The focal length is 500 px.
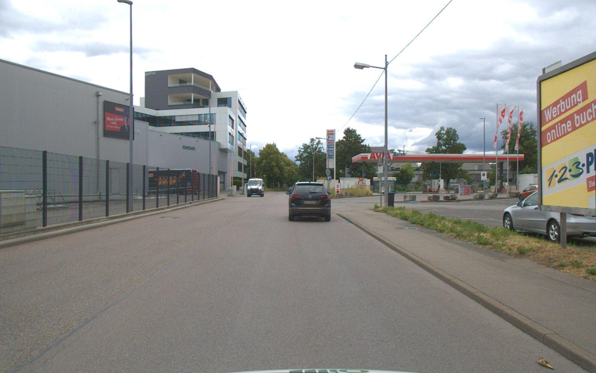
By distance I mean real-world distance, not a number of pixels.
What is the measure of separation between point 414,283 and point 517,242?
448cm

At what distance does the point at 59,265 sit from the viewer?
30.9 feet

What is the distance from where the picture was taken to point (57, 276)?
27.2ft

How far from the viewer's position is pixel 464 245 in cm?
1228

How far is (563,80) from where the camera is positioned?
9998mm

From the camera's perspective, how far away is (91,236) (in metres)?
14.4

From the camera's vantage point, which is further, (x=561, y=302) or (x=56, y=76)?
(x=56, y=76)

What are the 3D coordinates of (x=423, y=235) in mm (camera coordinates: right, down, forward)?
(3479, 1430, 14461)

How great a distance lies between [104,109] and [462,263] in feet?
134

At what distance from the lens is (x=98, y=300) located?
6726 millimetres

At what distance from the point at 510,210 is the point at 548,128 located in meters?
5.66

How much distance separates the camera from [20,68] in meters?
36.1

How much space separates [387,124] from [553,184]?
673 inches

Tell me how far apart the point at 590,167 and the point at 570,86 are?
165cm

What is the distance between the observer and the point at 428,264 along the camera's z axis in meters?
9.57

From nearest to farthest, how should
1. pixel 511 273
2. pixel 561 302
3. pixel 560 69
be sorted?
pixel 561 302 < pixel 511 273 < pixel 560 69

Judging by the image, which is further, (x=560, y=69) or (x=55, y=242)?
(x=55, y=242)

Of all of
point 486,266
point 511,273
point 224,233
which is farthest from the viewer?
point 224,233

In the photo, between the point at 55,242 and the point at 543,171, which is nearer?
the point at 543,171

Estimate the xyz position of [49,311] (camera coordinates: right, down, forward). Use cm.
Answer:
(-310, 149, 612)

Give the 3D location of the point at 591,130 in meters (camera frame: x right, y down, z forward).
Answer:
(5.25, -0.92, 9.12)

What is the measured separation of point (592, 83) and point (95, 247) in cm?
1104

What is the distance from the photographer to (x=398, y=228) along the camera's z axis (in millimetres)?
17023
